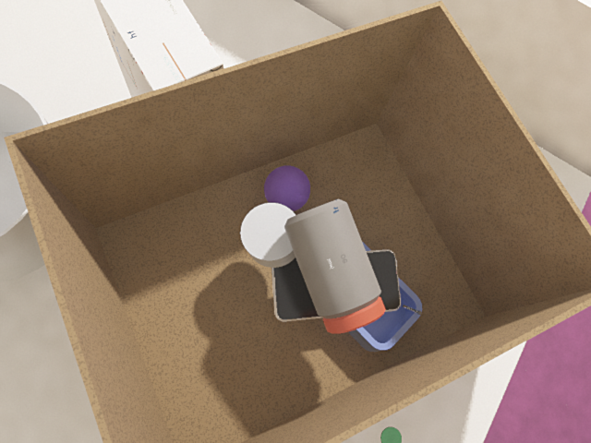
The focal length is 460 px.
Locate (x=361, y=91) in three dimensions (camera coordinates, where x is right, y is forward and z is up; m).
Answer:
(0.076, 0.536, 0.150)

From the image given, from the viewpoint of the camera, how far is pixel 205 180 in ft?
1.866

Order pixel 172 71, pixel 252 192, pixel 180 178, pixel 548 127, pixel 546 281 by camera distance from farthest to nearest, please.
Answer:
1. pixel 548 127
2. pixel 252 192
3. pixel 180 178
4. pixel 546 281
5. pixel 172 71

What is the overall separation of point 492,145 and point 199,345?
376 millimetres

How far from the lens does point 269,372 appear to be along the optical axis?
525mm

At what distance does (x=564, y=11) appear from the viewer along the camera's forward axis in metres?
0.507

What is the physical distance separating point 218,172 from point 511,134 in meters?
0.322

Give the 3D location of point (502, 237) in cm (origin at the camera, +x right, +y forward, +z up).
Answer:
(21.7, 48.7, -1.7)

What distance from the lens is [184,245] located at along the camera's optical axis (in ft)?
1.840

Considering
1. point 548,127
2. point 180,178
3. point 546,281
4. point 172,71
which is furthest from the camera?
point 548,127

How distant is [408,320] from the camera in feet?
1.714

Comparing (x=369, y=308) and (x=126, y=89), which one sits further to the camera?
(x=126, y=89)

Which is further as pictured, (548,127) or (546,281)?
(548,127)

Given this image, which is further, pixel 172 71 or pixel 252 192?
pixel 252 192

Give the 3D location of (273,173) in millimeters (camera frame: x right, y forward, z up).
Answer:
(-26, 552, 56)

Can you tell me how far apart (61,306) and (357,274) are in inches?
9.56

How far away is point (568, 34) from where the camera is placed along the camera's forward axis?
52.5 cm

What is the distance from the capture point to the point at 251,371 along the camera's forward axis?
1.718ft

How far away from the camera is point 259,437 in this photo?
0.472 m

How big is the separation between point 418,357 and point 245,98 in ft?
1.052

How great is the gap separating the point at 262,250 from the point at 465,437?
1.044 feet

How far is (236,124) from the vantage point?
477mm

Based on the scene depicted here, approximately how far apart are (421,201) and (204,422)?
0.376 meters
